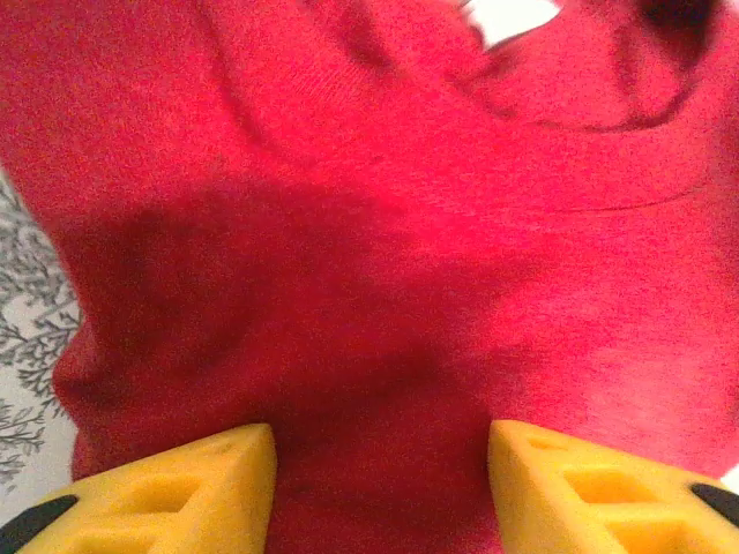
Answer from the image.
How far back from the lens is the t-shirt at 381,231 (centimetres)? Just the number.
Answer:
10.1
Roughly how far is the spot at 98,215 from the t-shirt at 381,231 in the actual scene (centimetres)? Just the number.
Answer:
5.9
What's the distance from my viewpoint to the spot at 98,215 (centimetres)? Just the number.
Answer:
9.1
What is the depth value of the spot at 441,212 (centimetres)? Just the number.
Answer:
10.4
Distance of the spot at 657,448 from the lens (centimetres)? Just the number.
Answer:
11.0
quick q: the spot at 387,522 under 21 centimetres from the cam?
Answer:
yes
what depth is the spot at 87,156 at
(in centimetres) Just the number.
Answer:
9.2
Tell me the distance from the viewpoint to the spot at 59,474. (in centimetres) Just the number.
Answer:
9.8
